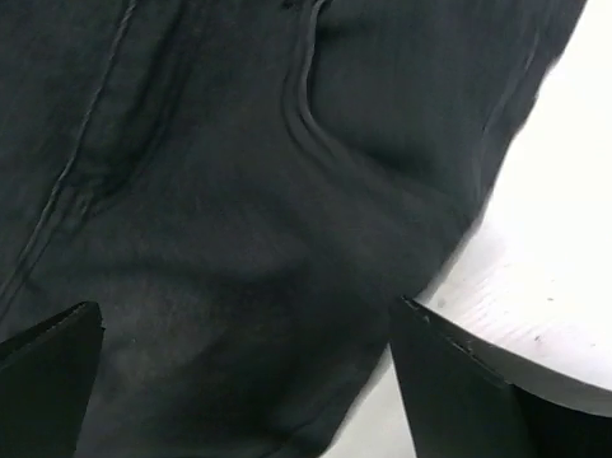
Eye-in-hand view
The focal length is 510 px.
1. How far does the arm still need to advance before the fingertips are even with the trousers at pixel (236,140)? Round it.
0.10 m
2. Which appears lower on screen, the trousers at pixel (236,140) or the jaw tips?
The jaw tips
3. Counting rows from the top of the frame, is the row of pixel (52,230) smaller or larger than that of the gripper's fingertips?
Smaller
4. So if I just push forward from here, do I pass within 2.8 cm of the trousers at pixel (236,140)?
Yes
